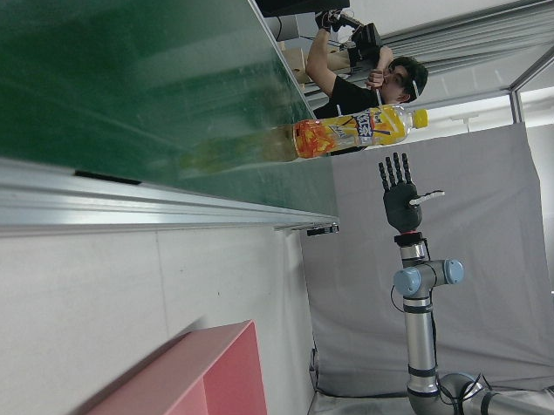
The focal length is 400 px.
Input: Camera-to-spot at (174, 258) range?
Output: 63.3cm
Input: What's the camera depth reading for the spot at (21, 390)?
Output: 34.2cm
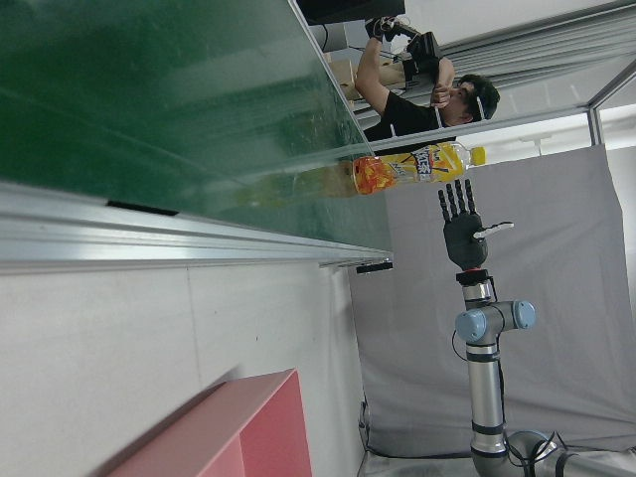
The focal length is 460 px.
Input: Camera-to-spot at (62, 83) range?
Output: 14.1cm
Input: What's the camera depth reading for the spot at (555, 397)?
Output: 154.8cm
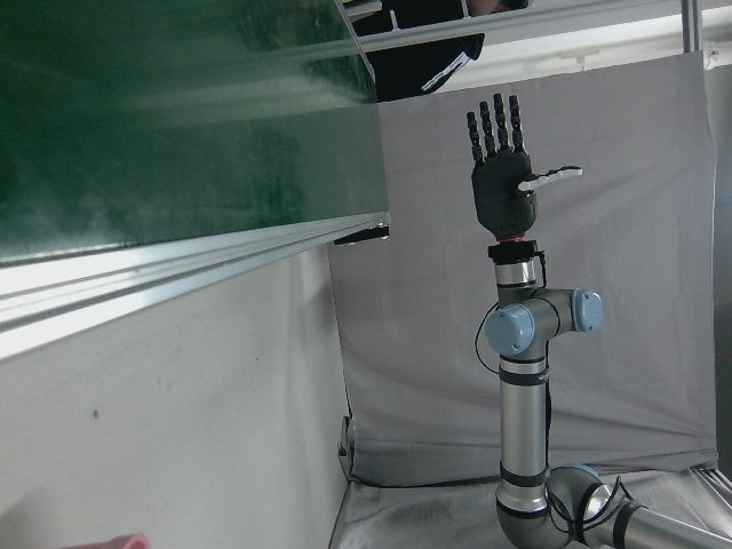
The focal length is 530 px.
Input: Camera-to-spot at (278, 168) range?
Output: 31.4cm
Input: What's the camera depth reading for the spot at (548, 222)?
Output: 129.8cm
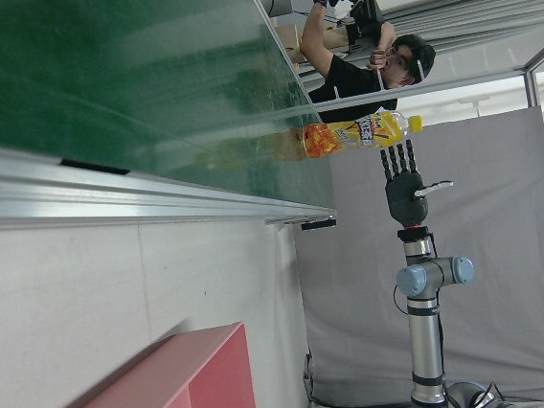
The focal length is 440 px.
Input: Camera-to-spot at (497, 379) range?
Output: 156.2cm
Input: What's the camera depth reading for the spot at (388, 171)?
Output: 131.4cm
